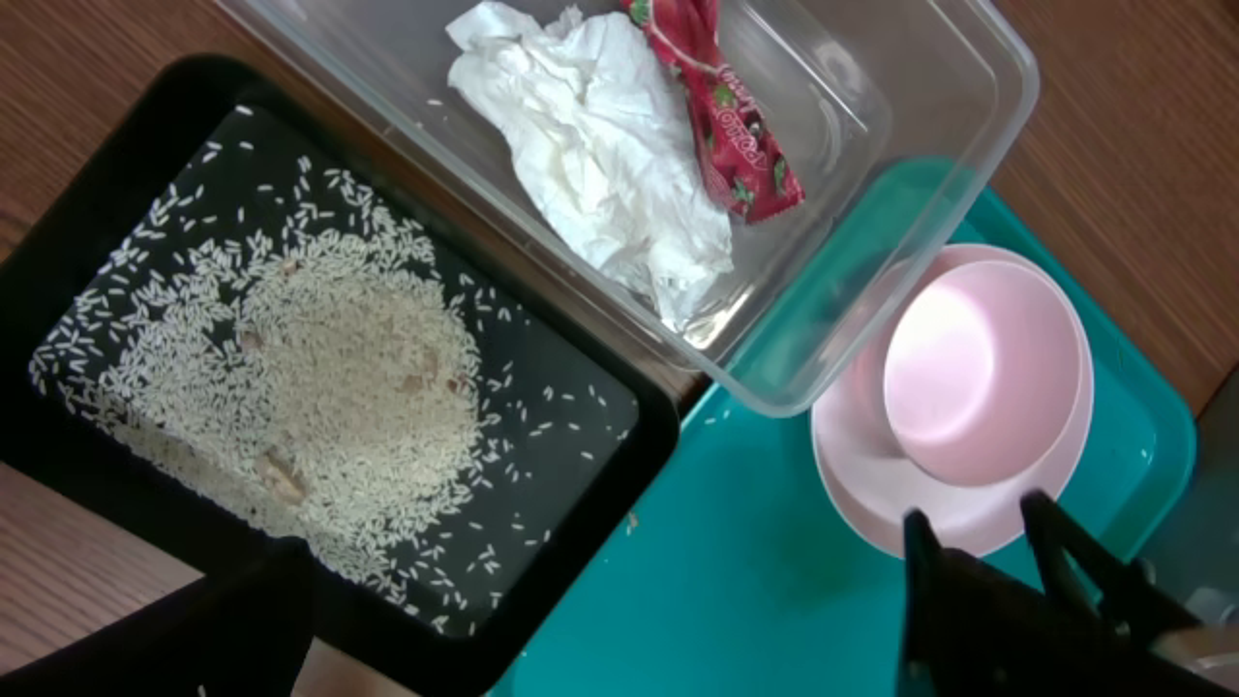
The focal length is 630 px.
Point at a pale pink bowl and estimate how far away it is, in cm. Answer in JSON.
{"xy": [982, 355], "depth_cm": 37.8}
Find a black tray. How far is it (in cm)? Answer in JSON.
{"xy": [53, 446], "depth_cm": 28.5}
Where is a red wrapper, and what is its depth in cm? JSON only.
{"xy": [755, 190], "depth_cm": 28.9}
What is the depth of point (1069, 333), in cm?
34.0
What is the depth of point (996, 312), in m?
0.372
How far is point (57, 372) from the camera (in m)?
0.285
